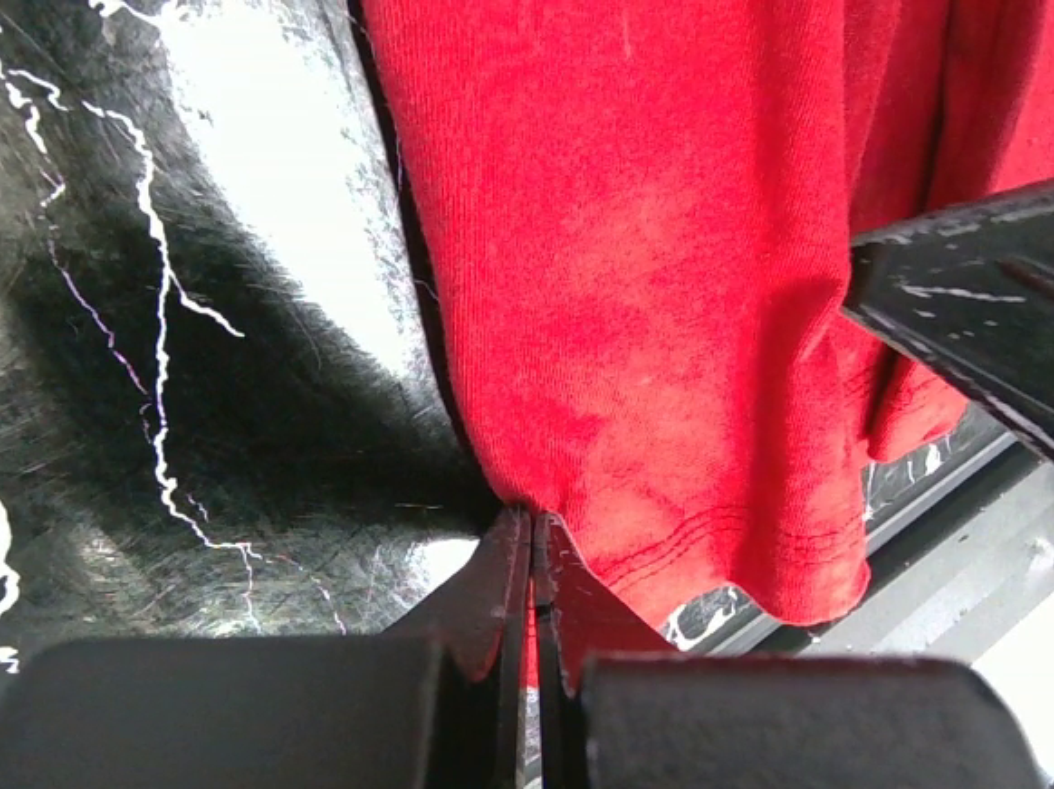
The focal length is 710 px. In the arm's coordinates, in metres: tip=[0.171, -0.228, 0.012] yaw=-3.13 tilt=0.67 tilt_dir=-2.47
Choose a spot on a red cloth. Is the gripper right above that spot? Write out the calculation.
Red cloth: pixel (645, 176)
Spot straight below the gripper: (533, 532)
Offset right in the picture ~ 0.022 m
Offset up in the picture ~ 0.070 m
Picture right, in the arm's axes = (cos(yaw), sin(yaw)) = (cos(-3.13), sin(-3.13)) = (-1.000, -0.012)
Picture up, in the arm's axes = (-sin(yaw), cos(yaw)) = (0.012, -1.000)
Move = offset right * picture right + offset up * picture up = 0.022 * (-1.000, -0.012) + 0.070 * (0.012, -1.000) = (-0.021, -0.070) m
New position = tip + move = (0.171, -0.228) + (-0.021, -0.070) = (0.150, -0.298) m
Distance to move = sqrt((-0.021)**2 + (-0.070)**2) = 0.073 m
Lined up (within 0.02 m)? 0.073 >= 0.02, so no
